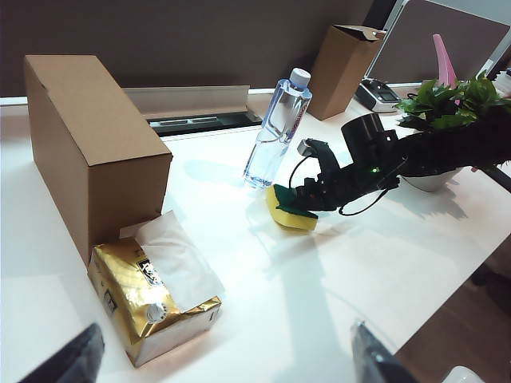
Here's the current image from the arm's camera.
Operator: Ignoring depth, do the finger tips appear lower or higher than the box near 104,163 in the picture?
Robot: lower
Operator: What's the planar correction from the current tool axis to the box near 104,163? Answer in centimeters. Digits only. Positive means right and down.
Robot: [-15.2, 7.2]
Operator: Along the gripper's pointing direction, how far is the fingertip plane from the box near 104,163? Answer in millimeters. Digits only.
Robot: 268
